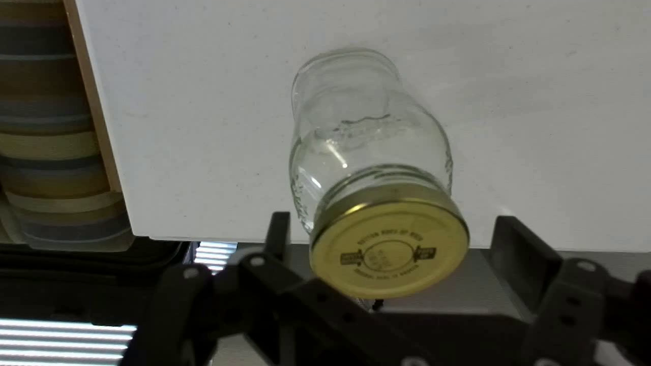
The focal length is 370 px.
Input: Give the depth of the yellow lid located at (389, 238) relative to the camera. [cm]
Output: 14.8cm
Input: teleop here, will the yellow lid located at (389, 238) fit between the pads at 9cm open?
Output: Yes
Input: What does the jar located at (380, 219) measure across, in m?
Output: 0.080m
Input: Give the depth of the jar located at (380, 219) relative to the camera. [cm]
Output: 14.2cm
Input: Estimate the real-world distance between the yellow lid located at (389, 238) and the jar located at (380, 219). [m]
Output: 0.011m
